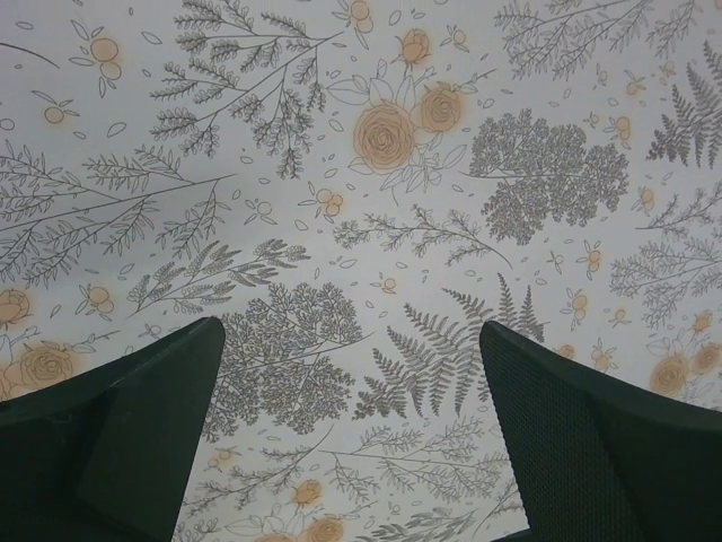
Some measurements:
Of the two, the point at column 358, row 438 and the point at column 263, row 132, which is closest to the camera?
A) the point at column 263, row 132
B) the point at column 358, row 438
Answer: A
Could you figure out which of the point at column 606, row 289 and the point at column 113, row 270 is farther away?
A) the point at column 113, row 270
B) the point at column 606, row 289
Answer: B
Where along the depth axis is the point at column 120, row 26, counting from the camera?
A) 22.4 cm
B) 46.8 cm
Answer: A
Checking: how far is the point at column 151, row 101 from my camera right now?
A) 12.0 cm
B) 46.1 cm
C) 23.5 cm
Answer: C
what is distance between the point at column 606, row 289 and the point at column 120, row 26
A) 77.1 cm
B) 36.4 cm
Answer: B
